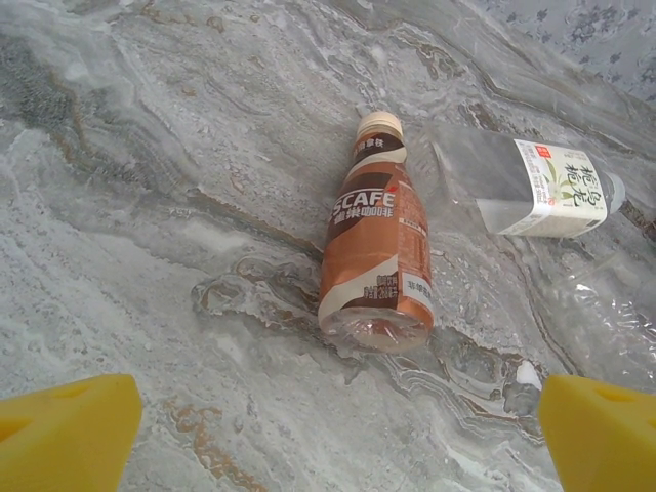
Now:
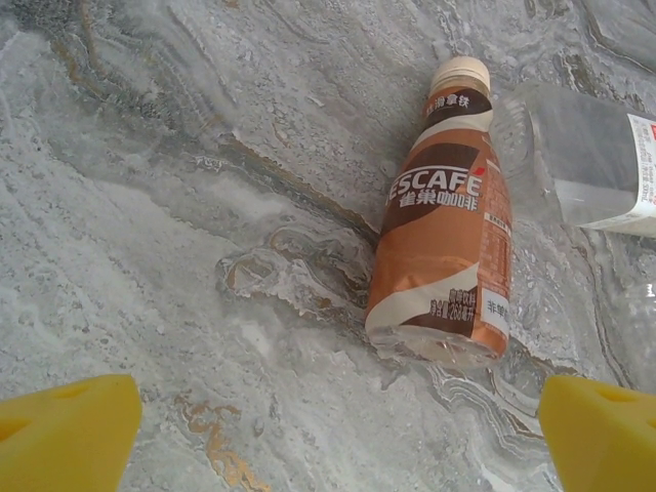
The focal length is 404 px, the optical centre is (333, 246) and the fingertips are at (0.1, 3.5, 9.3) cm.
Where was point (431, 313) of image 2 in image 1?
[365, 296]
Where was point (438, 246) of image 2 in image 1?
[364, 246]
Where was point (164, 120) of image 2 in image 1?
[141, 183]
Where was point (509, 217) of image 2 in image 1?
[423, 221]
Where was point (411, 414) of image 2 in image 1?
[375, 404]
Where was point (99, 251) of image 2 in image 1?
[94, 287]
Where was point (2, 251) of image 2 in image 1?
[14, 293]
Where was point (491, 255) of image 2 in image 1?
[408, 248]
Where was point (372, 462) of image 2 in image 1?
[344, 449]
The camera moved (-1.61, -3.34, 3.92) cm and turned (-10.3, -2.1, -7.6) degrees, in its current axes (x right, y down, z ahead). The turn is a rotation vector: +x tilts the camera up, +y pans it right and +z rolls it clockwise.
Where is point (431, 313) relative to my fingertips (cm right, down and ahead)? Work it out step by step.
Match in image 1: (365, 296)
Lens distortion: small
With the camera's turn undone = (365, 296) rotated by (10.3, 2.1, 7.6) degrees = (378, 228)
Disparity in y = 228 − 313 = -85 px
Pixels from centre = 228 − 246 = -18 px
Depth = (focal length × move down − pixels from centre × move ahead) / disparity = (404 × (-3.34) − (-18) × 3.92) / (-85) = (-1349.36 − (-70.56)) / (-85) = -1278.8 / (-85) = 15.0 cm
Right of the camera = (x − centre x) × depth / focal length = (431 − 333) × 15.0 / 404 = 3.6 cm
Down from the camera = (y − centre y) × depth / focal length = (313 − 246) × 15.0 / 404 = 2.5 cm
From the fingertips = (right, down, depth) − fingertips = (3.6, 2.5, 15.0) − (0.1, 3.5, 9.3) = (3.5, -1.0, 5.7) cm
Would closing now pinch that exact spot? no
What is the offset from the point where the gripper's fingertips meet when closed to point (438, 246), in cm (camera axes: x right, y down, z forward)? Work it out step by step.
Match in image 1: (364, 246)
Lens distortion: small
With the camera's turn undone = (364, 246) rotated by (10.3, 2.1, 7.6) degrees = (384, 178)
Disparity in y = 178 − 246 = -68 px
Pixels from centre = 178 − 246 = -68 px
Depth = (focal length × move down − pixels from centre × move ahead) / disparity = (404 × (-3.34) − (-68) × 3.92) / (-68) = (-1349.36 − (-266.56)) / (-68) = -1082.8 / (-68) = 15.9 cm
Right of the camera = (x − centre x) × depth / focal length = (438 − 333) × 15.9 / 404 = 4.1 cm
Down from the camera = (y − centre y) × depth / focal length = (246 − 246) × 15.9 / 404 = 0.0 cm
From the fingertips = (right, down, depth) − fingertips = (4.1, 0.0, 15.9) − (0.1, 3.5, 9.3) = (4.0, -3.5, 6.6) cm
Would closing now pinch that exact spot? no
